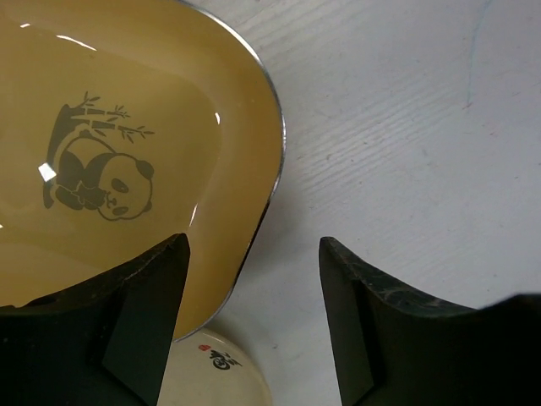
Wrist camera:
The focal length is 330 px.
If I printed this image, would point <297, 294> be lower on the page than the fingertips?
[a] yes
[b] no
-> a
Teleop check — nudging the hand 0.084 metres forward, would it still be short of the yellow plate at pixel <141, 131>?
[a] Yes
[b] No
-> b
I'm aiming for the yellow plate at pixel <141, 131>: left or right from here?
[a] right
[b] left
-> b
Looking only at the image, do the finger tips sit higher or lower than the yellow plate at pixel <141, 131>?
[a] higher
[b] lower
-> b
